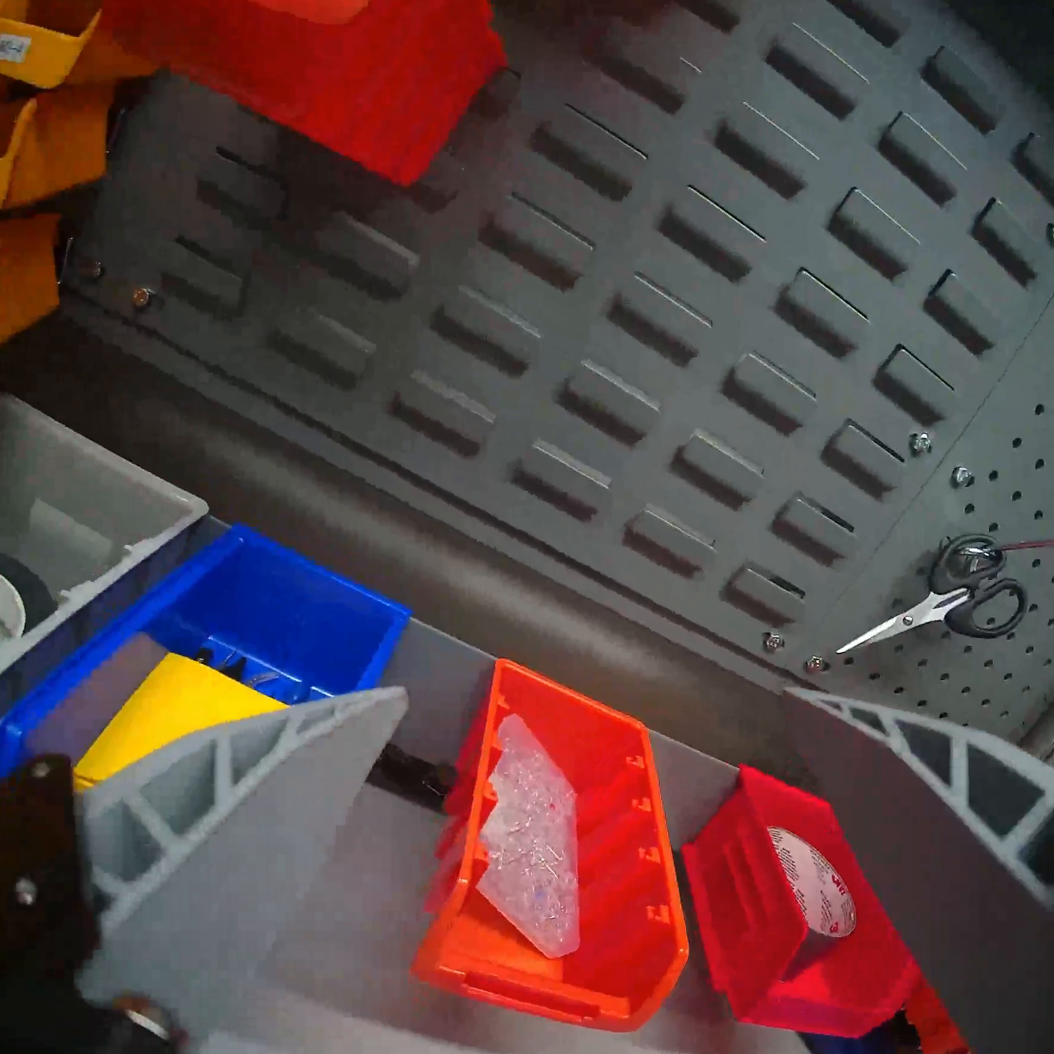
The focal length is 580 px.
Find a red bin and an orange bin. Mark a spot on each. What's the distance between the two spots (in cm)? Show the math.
Red bin: at (799, 924), depth: about 27.8 cm
Orange bin: at (620, 870), depth: about 29.5 cm
Difference in the image plane: about 9.5 cm
Depth difference = 29.5 - 27.8 = 1.7 cm
Distance = sqrt(difference in the image plane^2 + depth difference^2) = sqrt(9.5^2 + 1.7^2) = 9.7 cm
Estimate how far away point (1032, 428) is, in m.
0.33
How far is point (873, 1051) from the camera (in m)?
0.37
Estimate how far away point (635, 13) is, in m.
0.25
